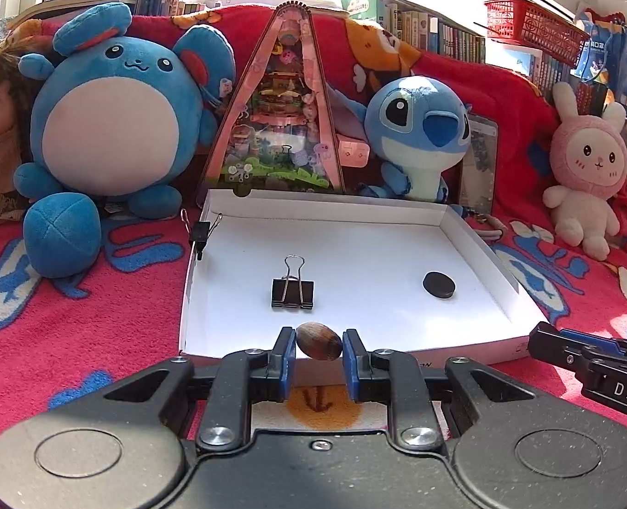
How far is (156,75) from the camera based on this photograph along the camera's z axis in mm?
287

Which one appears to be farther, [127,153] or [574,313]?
[574,313]

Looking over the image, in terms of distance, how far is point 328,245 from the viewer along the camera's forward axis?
36.0cm

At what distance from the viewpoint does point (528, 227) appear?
49.9cm

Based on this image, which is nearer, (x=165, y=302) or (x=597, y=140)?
(x=165, y=302)

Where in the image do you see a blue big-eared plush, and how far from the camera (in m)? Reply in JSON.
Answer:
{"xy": [418, 134], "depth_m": 0.370}

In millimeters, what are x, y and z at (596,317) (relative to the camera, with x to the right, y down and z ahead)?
(361, 82, 324)

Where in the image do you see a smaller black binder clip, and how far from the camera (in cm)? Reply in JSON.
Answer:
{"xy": [200, 233], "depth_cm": 28.5}

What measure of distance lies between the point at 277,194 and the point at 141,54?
219 mm

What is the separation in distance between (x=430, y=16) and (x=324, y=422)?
0.587 m

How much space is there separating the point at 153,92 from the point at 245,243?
0.593ft

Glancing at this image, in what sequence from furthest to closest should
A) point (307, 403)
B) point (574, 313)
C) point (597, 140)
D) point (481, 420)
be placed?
point (597, 140), point (574, 313), point (307, 403), point (481, 420)

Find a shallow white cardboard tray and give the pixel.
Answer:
[475,352]

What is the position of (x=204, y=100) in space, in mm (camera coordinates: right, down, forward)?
(-126, -176, 352)

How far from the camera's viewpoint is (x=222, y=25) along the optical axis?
1.186 ft

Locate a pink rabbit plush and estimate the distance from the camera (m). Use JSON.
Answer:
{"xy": [588, 166], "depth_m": 0.435}

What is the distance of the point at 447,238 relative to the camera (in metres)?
0.416

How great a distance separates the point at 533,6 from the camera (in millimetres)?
402

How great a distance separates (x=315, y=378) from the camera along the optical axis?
0.704 ft

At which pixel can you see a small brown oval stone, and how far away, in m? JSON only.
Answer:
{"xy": [319, 346], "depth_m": 0.151}

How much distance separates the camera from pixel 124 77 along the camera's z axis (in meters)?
0.265

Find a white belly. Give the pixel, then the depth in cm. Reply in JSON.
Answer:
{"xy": [112, 115], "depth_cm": 26.9}

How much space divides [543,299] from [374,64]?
0.378 metres
